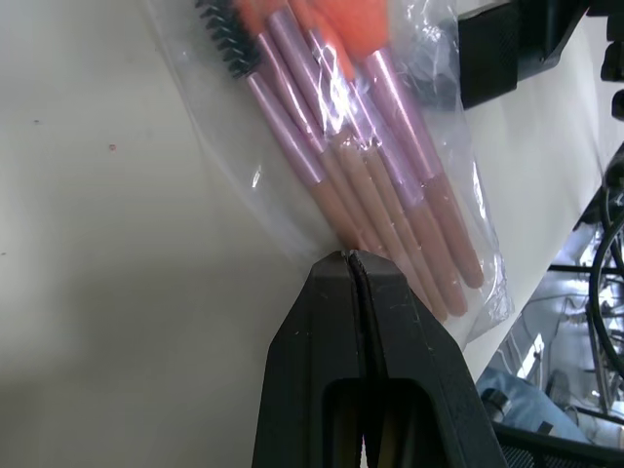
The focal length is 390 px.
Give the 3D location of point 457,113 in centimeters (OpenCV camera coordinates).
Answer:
(4.6, -3.8, 12.4)

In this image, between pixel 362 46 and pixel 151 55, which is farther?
pixel 362 46

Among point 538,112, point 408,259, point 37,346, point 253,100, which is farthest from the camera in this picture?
point 538,112

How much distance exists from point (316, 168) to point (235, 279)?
0.104 ft

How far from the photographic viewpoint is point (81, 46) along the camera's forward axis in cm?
6.7

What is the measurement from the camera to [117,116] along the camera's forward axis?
0.229 ft

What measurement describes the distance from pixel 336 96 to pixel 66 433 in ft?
0.281

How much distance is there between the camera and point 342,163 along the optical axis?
0.094 m

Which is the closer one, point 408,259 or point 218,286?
point 218,286

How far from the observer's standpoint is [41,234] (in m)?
0.062

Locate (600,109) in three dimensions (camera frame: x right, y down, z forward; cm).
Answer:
(20.4, -8.6, 27.1)

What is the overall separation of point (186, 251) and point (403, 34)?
87 mm

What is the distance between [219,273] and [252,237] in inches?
0.42

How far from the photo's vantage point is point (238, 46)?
0.262 feet

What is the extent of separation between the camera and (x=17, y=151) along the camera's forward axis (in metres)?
0.060

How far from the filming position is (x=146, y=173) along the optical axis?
0.239ft

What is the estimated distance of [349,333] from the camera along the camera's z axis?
64mm

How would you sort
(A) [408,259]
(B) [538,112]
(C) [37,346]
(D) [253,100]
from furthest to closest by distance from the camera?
1. (B) [538,112]
2. (A) [408,259]
3. (D) [253,100]
4. (C) [37,346]

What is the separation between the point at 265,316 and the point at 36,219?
0.047m

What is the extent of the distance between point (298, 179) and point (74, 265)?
0.160 ft

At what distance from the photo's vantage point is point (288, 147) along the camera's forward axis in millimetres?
87

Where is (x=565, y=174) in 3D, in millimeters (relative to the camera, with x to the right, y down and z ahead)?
(145, -32, 219)
